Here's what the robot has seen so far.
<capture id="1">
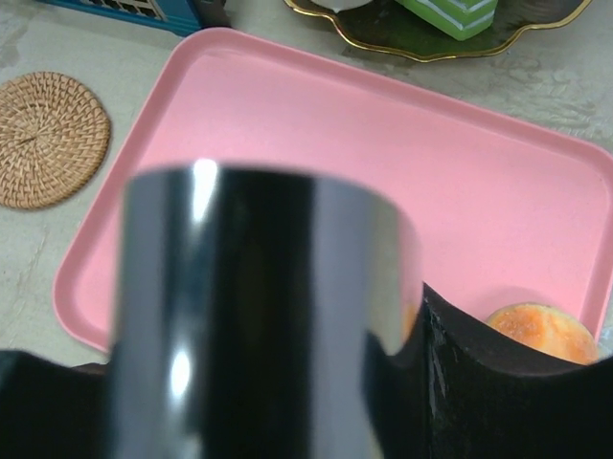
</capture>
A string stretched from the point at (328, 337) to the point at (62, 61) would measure 13.1 in.
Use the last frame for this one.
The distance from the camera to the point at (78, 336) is 10.1 in.
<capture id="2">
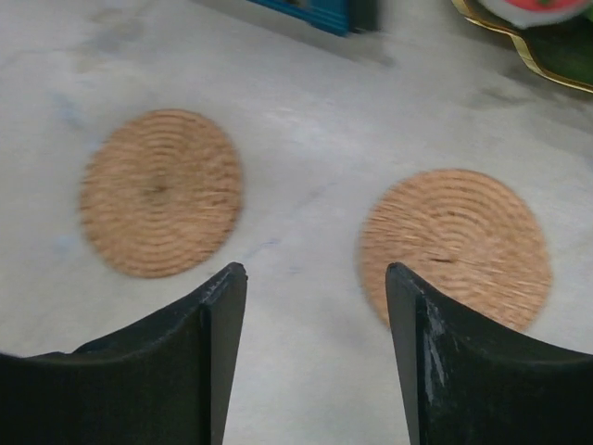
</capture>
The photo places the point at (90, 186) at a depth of 10.3 in.
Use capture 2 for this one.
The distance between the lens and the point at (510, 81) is 8.9 in.
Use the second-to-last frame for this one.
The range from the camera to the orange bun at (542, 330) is 7.7 in.
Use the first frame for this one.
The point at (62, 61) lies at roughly 12.3 in from the camera.
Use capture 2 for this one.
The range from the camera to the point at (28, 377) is 1.7 in.
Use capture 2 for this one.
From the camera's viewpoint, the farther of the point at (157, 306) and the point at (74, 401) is the point at (157, 306).
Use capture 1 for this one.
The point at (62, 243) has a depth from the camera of 11.0 in.
